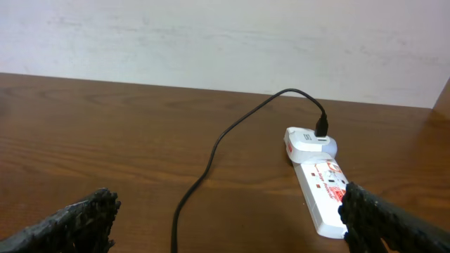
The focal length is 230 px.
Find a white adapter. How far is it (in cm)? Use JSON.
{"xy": [311, 150], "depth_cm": 32.4}
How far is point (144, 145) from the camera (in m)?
0.393
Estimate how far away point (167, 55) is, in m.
0.574
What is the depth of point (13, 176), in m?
0.313
